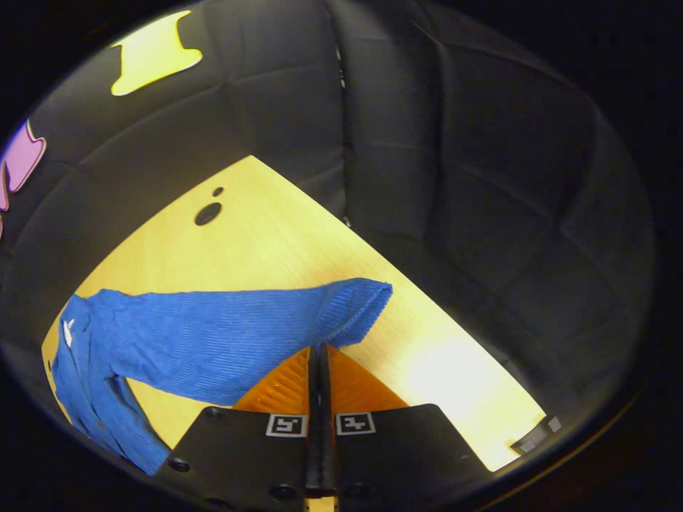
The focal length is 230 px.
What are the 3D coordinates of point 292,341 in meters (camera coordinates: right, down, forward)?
(-0.043, 0.087, 0.188)

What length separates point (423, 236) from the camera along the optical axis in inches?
28.76

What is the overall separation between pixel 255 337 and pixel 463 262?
640mm

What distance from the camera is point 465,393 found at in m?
0.14

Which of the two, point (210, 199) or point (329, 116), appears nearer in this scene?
point (210, 199)

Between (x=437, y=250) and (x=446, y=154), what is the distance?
0.36 m

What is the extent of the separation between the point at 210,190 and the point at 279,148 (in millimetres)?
220

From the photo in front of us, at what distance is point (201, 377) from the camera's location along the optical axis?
163mm

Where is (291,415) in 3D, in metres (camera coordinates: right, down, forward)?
(-0.016, 0.066, 0.062)

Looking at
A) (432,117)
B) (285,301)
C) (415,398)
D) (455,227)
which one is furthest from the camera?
(455,227)

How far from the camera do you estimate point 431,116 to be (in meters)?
0.40

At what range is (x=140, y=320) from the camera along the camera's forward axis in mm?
203

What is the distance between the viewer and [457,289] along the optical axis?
72.9 cm

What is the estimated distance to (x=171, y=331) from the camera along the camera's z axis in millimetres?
195

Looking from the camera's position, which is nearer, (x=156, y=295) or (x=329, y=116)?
(x=156, y=295)

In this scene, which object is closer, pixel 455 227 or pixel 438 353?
pixel 438 353

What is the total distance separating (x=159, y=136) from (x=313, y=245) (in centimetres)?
39.4

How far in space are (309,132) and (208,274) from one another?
0.48 m

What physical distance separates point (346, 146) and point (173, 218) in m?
0.52

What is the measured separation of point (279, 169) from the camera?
54.6 cm

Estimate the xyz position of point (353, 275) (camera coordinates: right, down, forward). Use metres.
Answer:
(0.013, 0.022, 0.227)

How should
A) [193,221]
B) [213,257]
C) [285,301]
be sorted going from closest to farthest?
[285,301] → [213,257] → [193,221]

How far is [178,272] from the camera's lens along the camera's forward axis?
0.26m
